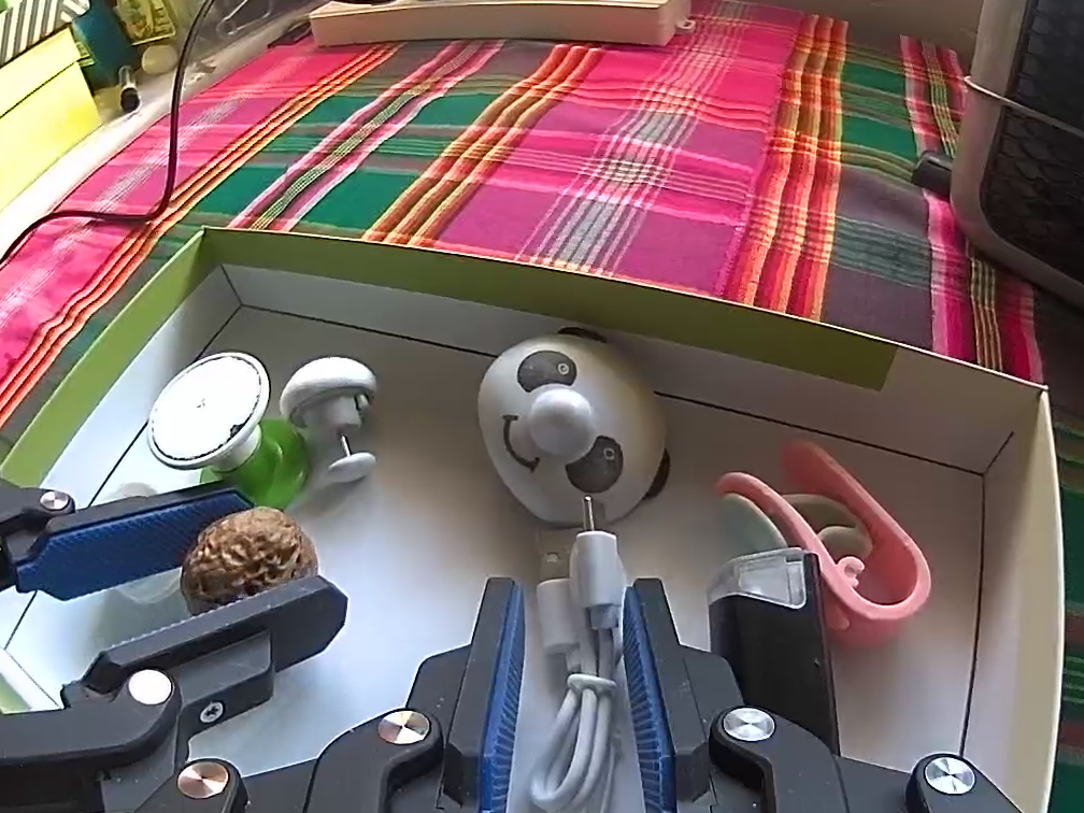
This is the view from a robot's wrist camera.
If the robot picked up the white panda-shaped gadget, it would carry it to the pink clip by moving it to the right in the frame.
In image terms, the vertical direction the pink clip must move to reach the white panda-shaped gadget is up.
